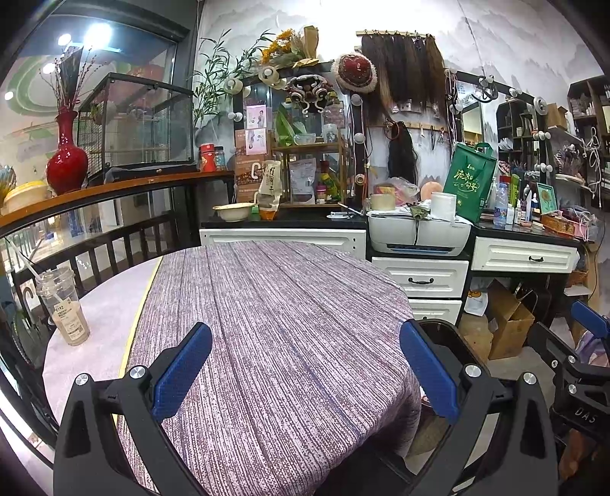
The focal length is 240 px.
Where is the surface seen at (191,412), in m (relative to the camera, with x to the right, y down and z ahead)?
(-0.122, 0.166, 0.186)

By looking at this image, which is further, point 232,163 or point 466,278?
point 232,163

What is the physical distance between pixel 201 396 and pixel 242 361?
0.076 metres

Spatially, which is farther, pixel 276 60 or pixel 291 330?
pixel 276 60

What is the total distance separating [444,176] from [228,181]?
127.4 cm

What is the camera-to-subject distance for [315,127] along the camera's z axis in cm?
111.9

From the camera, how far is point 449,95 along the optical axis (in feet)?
2.713

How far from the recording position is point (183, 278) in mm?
530

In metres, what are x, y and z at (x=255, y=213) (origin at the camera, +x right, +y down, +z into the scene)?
(-0.245, -0.207, 1.108)

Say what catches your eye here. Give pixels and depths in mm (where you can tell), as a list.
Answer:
- straw [25,260]
- red vase [67,157]
- purple striped tablecloth [282,324]: 352 mm

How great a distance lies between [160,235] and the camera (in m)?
1.488

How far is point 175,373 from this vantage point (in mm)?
73

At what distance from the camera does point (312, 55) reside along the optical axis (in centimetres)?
95.6

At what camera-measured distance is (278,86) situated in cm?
108.1

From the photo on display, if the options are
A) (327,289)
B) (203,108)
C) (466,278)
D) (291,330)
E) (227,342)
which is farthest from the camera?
(203,108)

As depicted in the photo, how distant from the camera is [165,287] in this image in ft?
1.568

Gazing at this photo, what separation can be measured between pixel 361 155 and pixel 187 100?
1079 millimetres

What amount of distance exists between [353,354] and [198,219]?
157.9cm
